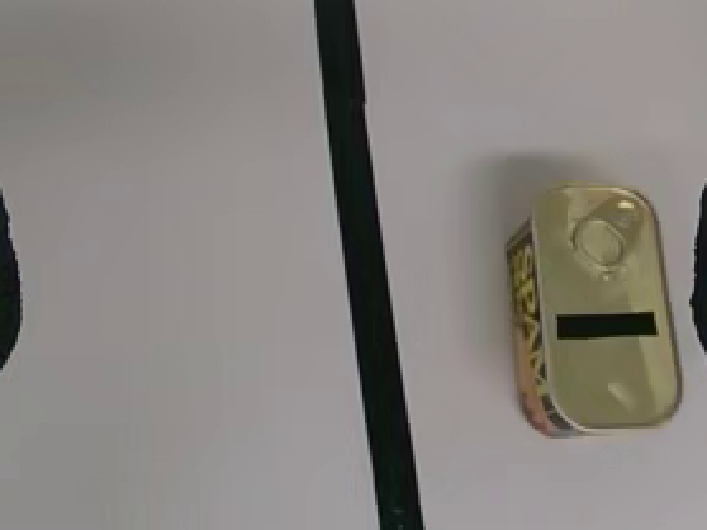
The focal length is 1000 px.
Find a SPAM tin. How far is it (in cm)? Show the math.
Position in the image: (601, 381)
Endpoints: (581, 185), (603, 430)
Apparent size = sqrt((603 - 581)^2 + (430 - 185)^2) = 246 px
Physical size: about 9.9 cm
Distance from the camera = focal length * physical size / apparent size = 1000 * 9.9 / 246 = 40.2 cm
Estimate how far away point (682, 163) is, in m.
0.484
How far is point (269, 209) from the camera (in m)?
0.436
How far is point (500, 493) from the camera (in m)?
0.411
